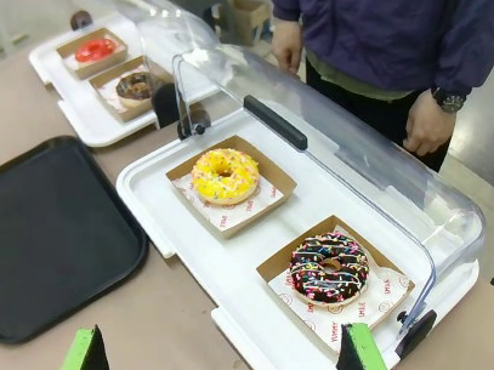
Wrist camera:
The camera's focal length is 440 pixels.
The span of the crumb-topped donut near (x=227, y=176) from edge to edge is nine centimetres.
